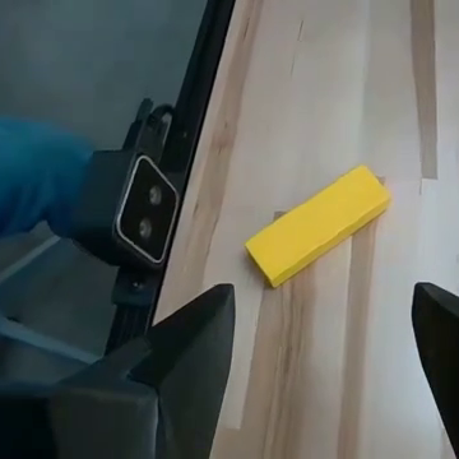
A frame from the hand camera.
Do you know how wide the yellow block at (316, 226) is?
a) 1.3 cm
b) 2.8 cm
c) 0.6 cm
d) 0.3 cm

b) 2.8 cm

